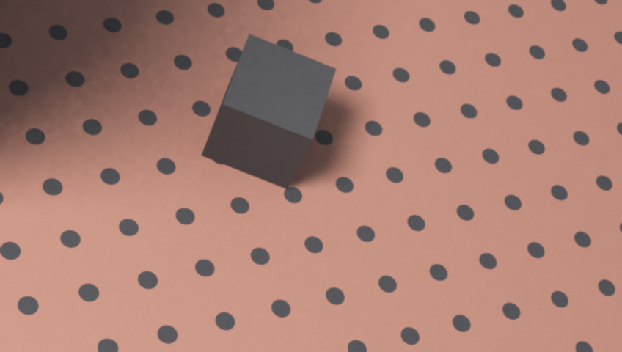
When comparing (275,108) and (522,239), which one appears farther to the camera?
(522,239)

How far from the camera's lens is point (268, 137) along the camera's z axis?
2.778 ft

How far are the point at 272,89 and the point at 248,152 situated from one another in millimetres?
38

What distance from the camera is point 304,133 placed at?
2.753 ft

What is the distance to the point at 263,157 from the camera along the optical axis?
0.86 meters

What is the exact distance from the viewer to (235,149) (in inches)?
33.95

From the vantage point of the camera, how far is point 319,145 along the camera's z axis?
90.1 centimetres

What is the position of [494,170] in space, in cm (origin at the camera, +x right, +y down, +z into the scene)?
(10.5, -0.3, 92.6)

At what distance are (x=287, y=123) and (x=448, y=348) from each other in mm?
147

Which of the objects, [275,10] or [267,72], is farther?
[275,10]

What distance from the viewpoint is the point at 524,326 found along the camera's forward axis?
87.5cm

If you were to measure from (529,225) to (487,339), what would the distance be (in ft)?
0.27

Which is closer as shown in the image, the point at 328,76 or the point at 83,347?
the point at 83,347

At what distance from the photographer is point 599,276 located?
2.976ft

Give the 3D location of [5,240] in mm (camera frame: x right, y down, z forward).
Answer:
(-154, 32, 815)

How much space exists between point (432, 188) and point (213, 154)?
128mm

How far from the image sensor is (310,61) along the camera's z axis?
34.07 inches

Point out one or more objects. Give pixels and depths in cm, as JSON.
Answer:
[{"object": "block", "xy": [269, 112], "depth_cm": 84.0}]
